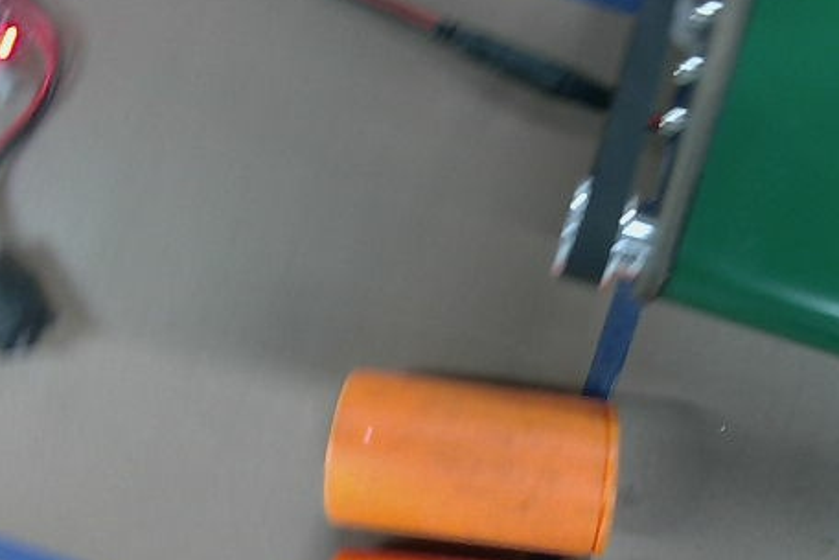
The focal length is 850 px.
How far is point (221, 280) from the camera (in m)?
0.282
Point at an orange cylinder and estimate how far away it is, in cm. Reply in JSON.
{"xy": [510, 466], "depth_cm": 24.8}
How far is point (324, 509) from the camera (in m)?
0.279
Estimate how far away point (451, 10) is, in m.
0.276
